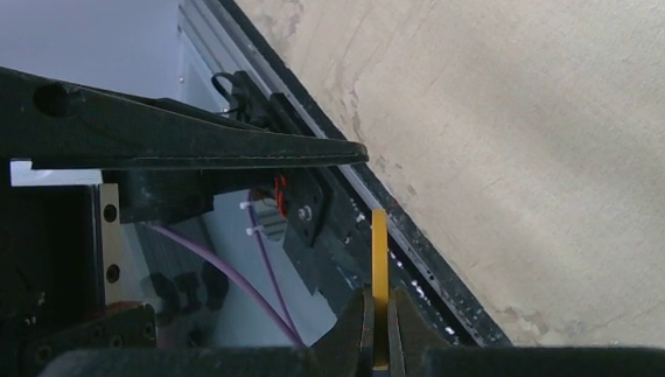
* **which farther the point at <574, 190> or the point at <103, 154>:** point at <574, 190>
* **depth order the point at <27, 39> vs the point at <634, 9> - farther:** point at <27, 39>
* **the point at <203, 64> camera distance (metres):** 0.636
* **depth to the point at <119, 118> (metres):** 0.125
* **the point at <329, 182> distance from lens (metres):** 0.426
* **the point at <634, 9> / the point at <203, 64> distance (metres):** 0.533
